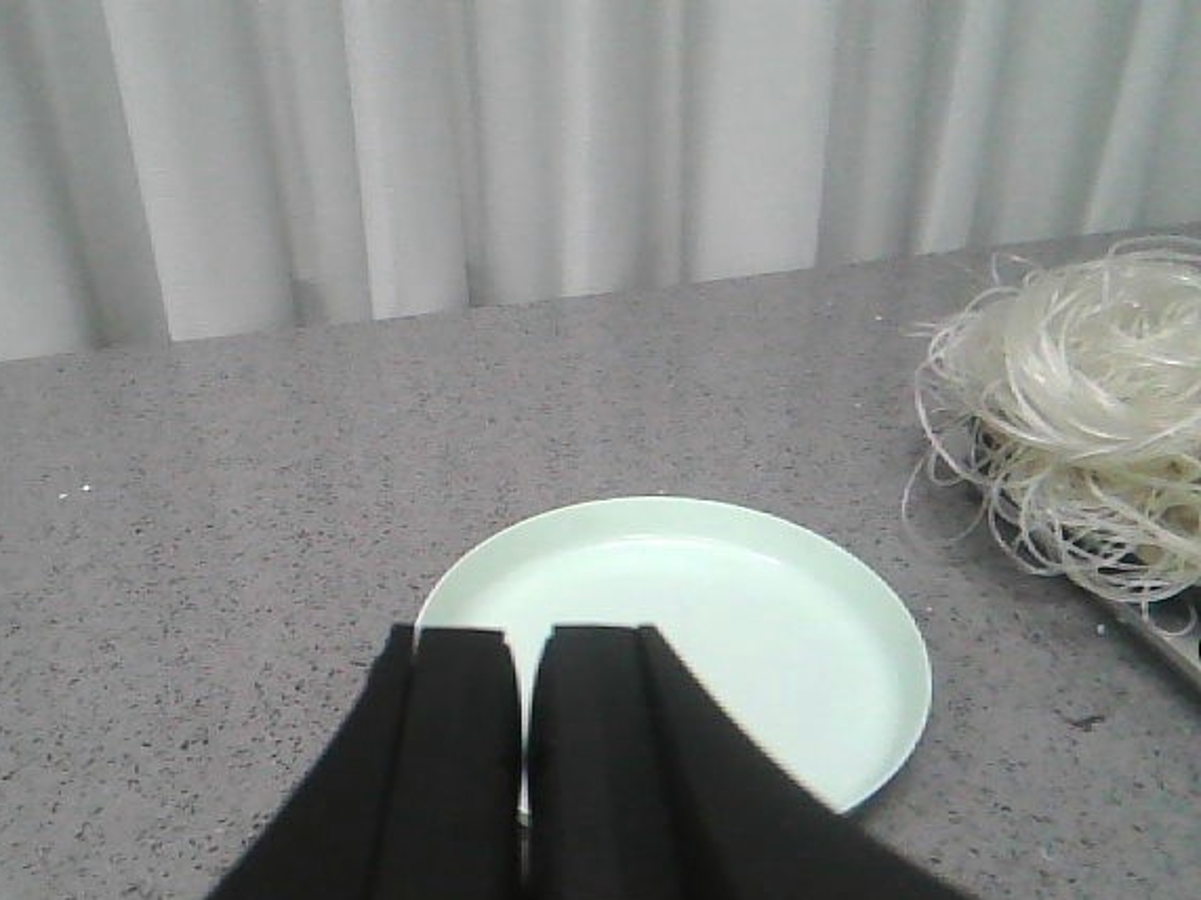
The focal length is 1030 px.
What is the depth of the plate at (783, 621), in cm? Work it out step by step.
Physical size ~ 18.1 cm
Edge pixels: (457, 562), (928, 698)
Apparent size = sqrt((928 - 457)**2 + (698 - 562)**2) = 490 px
Distance = focal length * physical size / apparent size = 1030 * 18.1 / 490 = 38.0 cm
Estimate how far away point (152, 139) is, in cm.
61.3
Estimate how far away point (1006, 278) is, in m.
0.701
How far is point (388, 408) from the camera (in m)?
0.583
